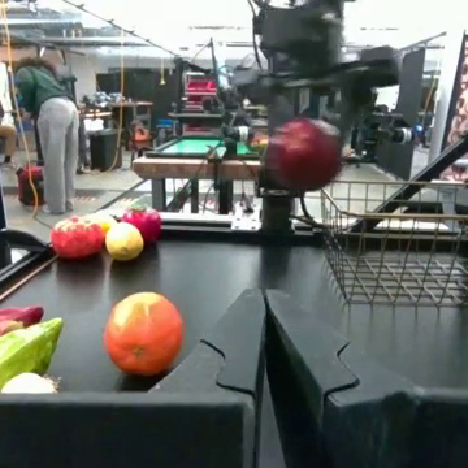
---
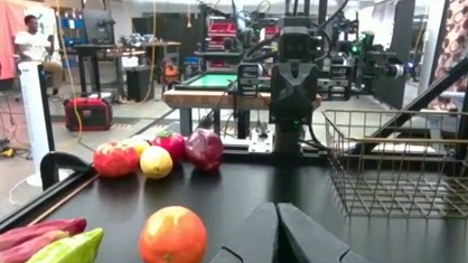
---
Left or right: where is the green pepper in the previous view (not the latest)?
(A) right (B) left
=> B
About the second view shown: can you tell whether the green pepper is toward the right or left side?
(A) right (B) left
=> B
